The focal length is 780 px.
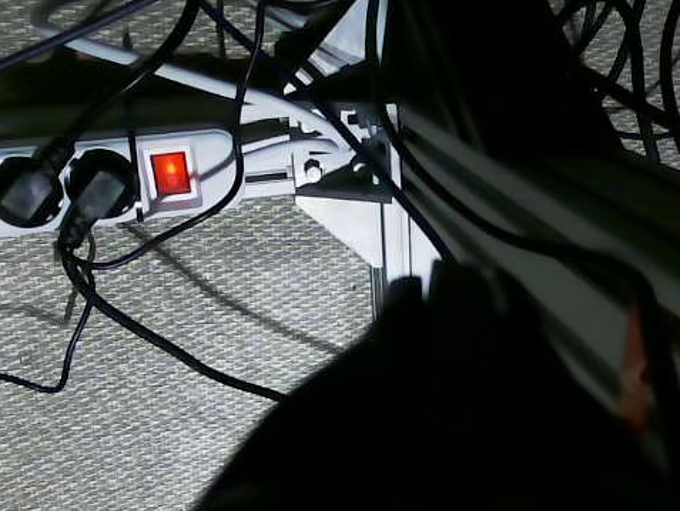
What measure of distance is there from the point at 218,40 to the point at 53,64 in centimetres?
10.2

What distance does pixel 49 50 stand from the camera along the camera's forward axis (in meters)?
0.496

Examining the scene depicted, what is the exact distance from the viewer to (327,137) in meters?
0.498

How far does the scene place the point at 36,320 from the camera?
0.603m

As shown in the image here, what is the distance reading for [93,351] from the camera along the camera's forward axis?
619 mm

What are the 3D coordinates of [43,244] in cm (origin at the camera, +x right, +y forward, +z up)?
(-20.5, 58.4, 0.5)

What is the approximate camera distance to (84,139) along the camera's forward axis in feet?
1.611

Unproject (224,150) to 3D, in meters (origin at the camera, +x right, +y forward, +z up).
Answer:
(-0.068, 0.499, 0.062)

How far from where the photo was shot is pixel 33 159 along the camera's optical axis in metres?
0.481

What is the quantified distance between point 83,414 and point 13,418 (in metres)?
0.050

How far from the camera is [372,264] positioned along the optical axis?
57.7 centimetres

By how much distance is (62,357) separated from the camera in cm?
61.6

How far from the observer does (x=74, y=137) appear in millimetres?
486

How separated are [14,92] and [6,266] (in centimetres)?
13.7

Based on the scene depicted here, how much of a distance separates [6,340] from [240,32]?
0.301 metres

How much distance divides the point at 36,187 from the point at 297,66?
6.49 inches

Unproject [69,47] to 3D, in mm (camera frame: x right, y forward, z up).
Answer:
(-154, 495, 118)
